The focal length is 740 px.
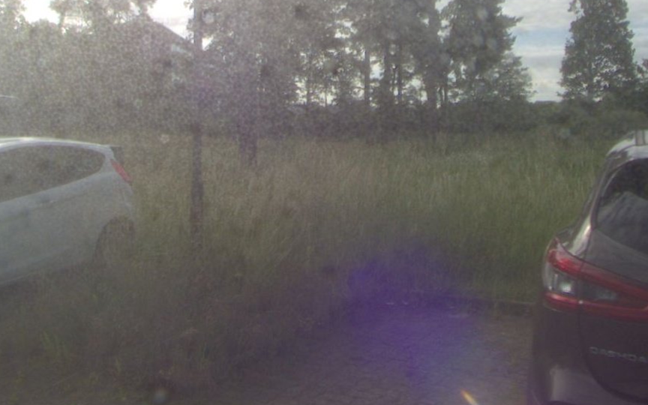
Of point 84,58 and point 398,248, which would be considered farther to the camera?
point 84,58

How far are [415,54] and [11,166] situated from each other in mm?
55441

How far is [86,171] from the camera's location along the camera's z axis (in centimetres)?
748

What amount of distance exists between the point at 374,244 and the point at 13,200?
139 inches

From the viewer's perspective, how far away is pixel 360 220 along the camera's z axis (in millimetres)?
7633

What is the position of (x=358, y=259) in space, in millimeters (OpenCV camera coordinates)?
(328, 517, 7246)

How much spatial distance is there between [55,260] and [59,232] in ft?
0.85

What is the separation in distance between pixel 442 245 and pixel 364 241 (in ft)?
3.37

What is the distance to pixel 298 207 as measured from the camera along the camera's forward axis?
6.24 meters

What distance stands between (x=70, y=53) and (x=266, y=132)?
29357mm

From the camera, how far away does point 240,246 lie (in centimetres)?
634

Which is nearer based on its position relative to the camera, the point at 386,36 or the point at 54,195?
the point at 54,195

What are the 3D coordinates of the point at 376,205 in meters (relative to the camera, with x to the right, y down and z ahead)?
(0.54, 0.02, 8.00)

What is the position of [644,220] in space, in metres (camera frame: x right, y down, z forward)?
(1.20, 0.06, 2.88)

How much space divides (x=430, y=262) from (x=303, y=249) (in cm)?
169

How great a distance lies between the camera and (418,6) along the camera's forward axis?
46.1 m

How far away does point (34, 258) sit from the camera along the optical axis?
6.60 meters

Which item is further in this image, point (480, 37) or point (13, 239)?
point (480, 37)

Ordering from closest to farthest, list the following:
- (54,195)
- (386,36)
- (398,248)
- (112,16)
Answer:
1. (54,195)
2. (398,248)
3. (386,36)
4. (112,16)

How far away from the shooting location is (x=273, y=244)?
232 inches

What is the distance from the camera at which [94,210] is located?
7.25 metres

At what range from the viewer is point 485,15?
154 ft

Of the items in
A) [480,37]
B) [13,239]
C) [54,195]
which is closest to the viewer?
[13,239]
